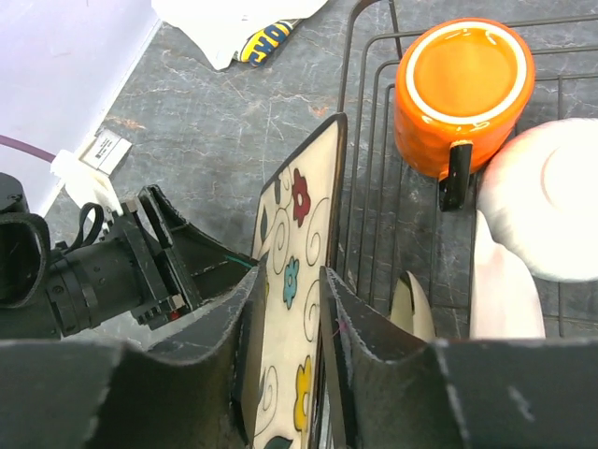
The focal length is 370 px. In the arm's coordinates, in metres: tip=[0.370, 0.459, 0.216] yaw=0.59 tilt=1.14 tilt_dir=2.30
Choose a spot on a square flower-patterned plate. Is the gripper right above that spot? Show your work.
Square flower-patterned plate: at (300, 198)
Where the gripper would land: (359, 298)
Gap right in the image ≈ -0.021 m
Gap up in the image ≈ 0.062 m
Image right, in the arm's axes = (cos(yaw), sin(yaw)) = (cos(0.59), sin(0.59)) = (0.831, 0.556)
Image up, in the arm's axes = (-sin(yaw), cos(yaw)) = (-0.556, 0.831)
Move = gap right · image right + gap up · image up = -0.021 · (0.831, 0.556) + 0.062 · (-0.556, 0.831) = (-0.052, 0.040) m
New position = tip + move = (0.370, 0.459) + (-0.052, 0.040) = (0.318, 0.499) m
Length of the move = √((-0.052)² + 0.040²) = 0.066 m
Lined up (within 0.02 m)? 0.066 ≥ 0.02, so no
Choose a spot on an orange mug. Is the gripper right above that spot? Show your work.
Orange mug: at (465, 77)
Where the gripper would land: (359, 298)
Gap right in the image ≈ 0.091 m
Gap up in the image ≈ 0.128 m
Image right, in the arm's axes = (cos(yaw), sin(yaw)) = (cos(0.59), sin(0.59)) = (0.831, 0.556)
Image up, in the arm's axes = (-sin(yaw), cos(yaw)) = (-0.556, 0.831)
Move = gap right · image right + gap up · image up = 0.091 · (0.831, 0.556) + 0.128 · (-0.556, 0.831) = (0.004, 0.157) m
New position = tip + move = (0.370, 0.459) + (0.004, 0.157) = (0.374, 0.616) m
Length of the move = √(0.004² + 0.157²) = 0.157 m
Lined up (within 0.02 m)? 0.157 ≥ 0.02, so no
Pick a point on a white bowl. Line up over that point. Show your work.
White bowl: at (536, 200)
Where the gripper would land: (359, 298)
Gap right in the image ≈ 0.129 m
Gap up in the image ≈ 0.054 m
Image right, in the arm's axes = (cos(yaw), sin(yaw)) = (cos(0.59), sin(0.59)) = (0.831, 0.556)
Image up, in the arm's axes = (-sin(yaw), cos(yaw)) = (-0.556, 0.831)
Move = gap right · image right + gap up · image up = 0.129 · (0.831, 0.556) + 0.054 · (-0.556, 0.831) = (0.077, 0.117) m
New position = tip + move = (0.370, 0.459) + (0.077, 0.117) = (0.447, 0.576) m
Length of the move = √(0.077² + 0.117²) = 0.140 m
Already lined up (within 0.02 m)? 0.140 ≥ 0.02, so no
